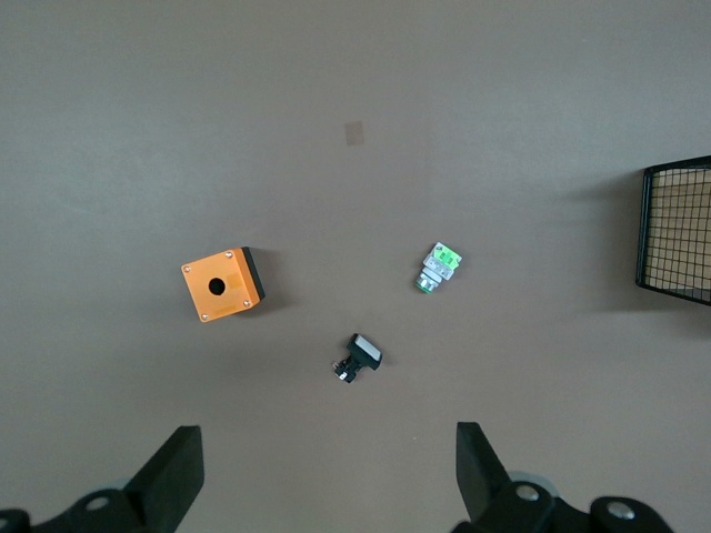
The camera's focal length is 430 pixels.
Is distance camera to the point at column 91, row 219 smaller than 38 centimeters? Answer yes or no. No
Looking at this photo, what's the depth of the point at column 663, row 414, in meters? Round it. 0.60 meters
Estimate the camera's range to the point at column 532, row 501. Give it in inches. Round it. 4 inches
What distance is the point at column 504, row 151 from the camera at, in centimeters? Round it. 56 centimeters
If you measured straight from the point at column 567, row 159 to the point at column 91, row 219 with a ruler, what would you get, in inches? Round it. 26 inches
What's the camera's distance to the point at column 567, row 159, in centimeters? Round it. 56 centimeters
